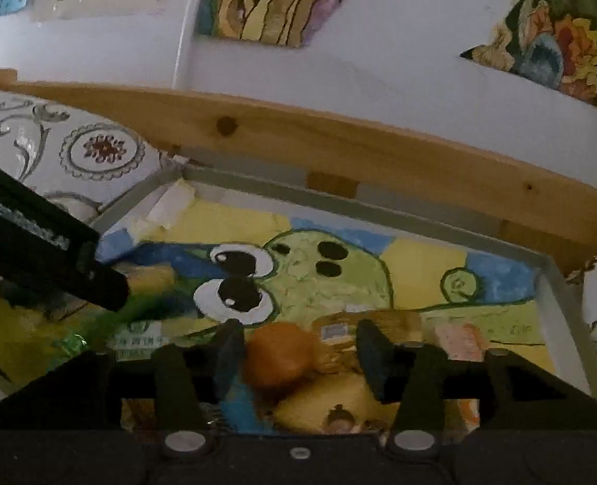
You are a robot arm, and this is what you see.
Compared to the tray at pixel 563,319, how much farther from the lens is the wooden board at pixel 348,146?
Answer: Roughly 92 mm.
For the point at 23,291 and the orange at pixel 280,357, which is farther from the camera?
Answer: The point at 23,291.
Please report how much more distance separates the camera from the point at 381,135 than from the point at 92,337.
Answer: Roughly 145 mm.
